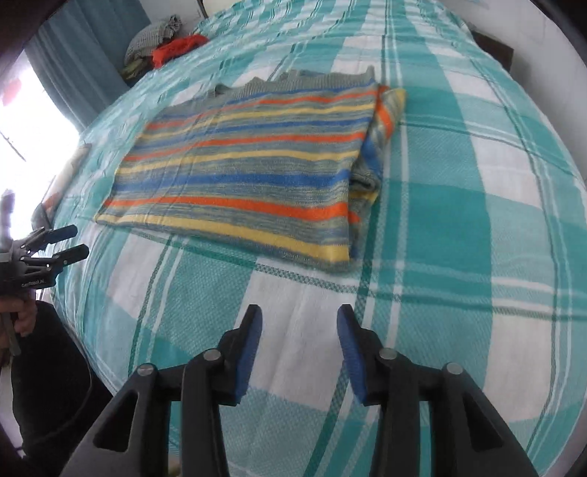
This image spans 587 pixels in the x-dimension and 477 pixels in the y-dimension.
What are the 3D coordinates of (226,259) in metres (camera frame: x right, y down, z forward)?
(-0.046, 0.014, 0.151)

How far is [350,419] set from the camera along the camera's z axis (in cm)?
9.1

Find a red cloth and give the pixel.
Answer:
(180, 47)

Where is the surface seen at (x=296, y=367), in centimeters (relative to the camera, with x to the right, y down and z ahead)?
(0.1, 7.0, 11.0)

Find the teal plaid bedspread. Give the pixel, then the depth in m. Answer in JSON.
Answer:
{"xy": [462, 205], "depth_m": 0.128}

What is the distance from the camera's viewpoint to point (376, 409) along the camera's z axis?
9.0 centimetres

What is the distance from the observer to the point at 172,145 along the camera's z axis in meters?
0.25

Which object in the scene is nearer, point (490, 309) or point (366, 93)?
point (490, 309)

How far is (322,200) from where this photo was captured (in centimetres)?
15.5

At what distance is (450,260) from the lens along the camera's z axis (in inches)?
4.55

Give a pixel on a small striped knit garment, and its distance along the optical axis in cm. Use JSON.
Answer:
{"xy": [250, 171], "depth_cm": 18.4}

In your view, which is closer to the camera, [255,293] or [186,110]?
[255,293]

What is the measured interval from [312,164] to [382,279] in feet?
0.33

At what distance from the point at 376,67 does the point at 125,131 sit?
508 millimetres

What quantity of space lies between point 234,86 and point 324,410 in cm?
39.2

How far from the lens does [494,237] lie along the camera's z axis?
0.11m

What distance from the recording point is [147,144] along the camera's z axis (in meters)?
0.28

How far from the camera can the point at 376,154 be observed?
0.16 meters

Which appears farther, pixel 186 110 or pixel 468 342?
pixel 186 110
